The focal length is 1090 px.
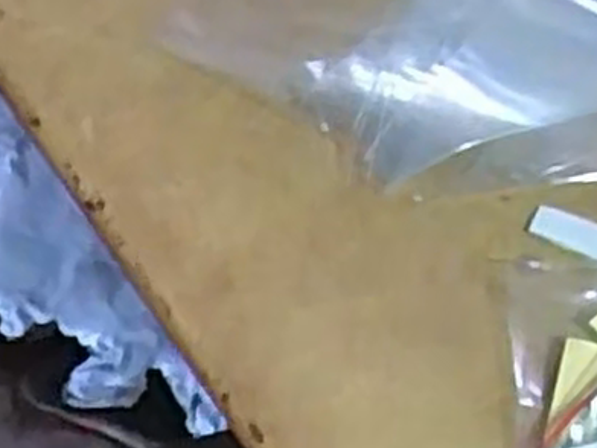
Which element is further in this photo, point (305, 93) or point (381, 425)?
point (305, 93)

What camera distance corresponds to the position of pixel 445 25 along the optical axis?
30.7cm

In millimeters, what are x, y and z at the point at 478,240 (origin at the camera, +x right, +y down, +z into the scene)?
(45, 4, 269)

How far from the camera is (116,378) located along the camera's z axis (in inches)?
41.21

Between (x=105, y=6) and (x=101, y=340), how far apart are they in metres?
0.774

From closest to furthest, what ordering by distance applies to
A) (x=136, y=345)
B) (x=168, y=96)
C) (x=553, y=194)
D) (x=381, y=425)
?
1. (x=381, y=425)
2. (x=553, y=194)
3. (x=168, y=96)
4. (x=136, y=345)

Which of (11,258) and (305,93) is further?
(11,258)

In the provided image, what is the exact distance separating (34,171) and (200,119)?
0.845m

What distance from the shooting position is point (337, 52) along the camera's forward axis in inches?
11.99

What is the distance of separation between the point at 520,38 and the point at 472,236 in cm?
6.5

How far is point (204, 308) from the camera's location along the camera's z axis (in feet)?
0.875

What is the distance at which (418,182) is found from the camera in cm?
27.7

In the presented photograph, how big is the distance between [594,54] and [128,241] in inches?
5.34

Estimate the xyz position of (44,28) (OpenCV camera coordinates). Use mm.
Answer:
(-73, -57, 319)

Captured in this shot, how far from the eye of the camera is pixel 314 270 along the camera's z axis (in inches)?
10.48

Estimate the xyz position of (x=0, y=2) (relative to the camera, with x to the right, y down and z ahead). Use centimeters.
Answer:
(-8.7, -6.5, 32.2)

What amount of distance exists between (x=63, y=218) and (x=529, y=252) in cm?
88.1

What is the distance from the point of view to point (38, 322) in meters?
1.087

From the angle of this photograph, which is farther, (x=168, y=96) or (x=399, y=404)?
(x=168, y=96)

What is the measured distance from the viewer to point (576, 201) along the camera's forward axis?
10.80 inches

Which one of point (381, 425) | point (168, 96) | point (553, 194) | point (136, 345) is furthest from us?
point (136, 345)

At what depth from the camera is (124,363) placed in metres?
1.052
